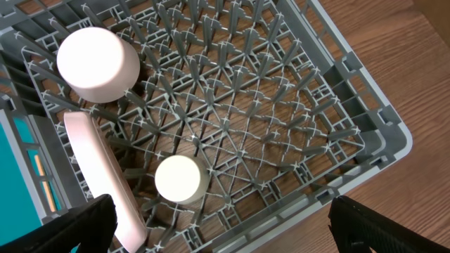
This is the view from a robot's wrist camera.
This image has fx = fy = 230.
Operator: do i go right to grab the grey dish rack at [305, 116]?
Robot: yes
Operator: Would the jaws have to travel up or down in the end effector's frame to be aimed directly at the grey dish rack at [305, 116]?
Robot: Go down.
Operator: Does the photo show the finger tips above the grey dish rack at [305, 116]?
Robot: No.
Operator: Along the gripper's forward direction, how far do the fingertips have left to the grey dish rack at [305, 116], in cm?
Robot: The grey dish rack at [305, 116]: 27 centimetres.
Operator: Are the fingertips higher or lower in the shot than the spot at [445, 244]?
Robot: In the shot, the fingertips appear higher than the spot at [445, 244].
